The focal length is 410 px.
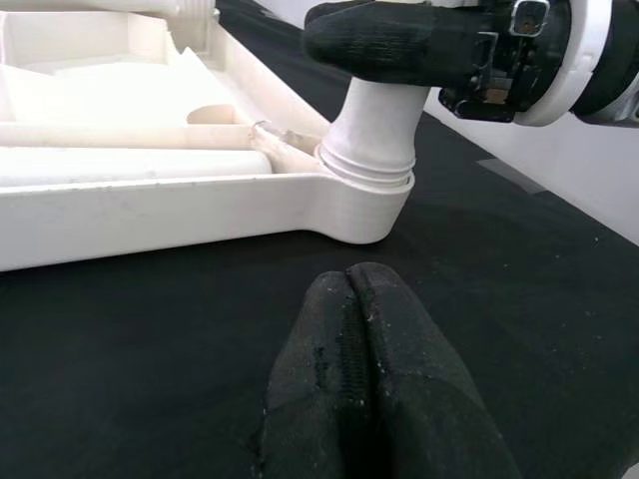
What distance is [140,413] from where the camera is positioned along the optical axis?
0.145m

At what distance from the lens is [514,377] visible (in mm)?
198

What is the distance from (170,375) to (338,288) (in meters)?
0.107

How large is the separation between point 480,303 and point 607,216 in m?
0.236

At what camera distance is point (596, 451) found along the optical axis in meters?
0.178

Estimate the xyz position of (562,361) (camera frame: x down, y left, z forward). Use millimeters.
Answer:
(62, -123, 213)

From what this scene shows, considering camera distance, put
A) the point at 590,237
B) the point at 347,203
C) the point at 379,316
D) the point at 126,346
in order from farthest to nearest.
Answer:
the point at 590,237 > the point at 347,203 > the point at 126,346 > the point at 379,316

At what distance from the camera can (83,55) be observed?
33.3 cm

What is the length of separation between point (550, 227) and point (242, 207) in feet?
0.839

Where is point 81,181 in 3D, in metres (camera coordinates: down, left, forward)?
(-0.027, 0.109, 0.185)

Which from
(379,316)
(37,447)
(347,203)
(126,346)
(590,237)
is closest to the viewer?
(379,316)

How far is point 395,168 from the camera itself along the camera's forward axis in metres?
0.219

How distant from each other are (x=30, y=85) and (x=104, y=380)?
0.186 m

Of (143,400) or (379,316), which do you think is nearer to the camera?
(379,316)

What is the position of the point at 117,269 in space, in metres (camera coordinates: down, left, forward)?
(0.014, 0.097, 0.194)

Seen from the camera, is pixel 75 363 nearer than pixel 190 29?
Yes

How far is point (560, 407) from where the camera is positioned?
19.0cm

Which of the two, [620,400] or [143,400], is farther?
[620,400]

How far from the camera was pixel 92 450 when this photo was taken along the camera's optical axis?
13.3cm

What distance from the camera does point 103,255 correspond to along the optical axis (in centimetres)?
19.2

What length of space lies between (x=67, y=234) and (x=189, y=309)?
0.060 metres

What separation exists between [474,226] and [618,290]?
0.334 ft

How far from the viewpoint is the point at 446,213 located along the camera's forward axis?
0.311 meters
